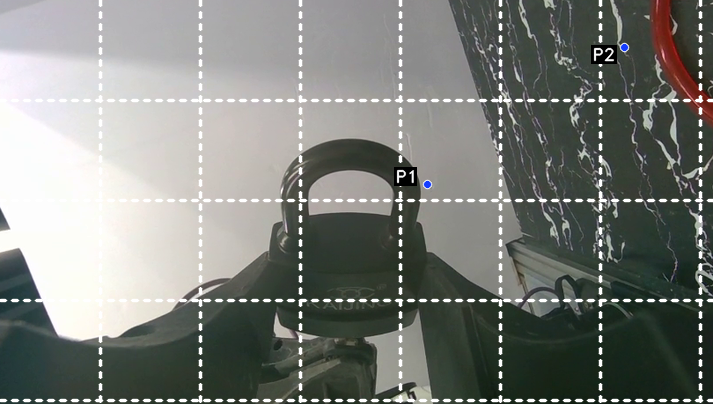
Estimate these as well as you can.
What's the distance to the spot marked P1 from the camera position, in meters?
0.783
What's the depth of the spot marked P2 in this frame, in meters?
0.372
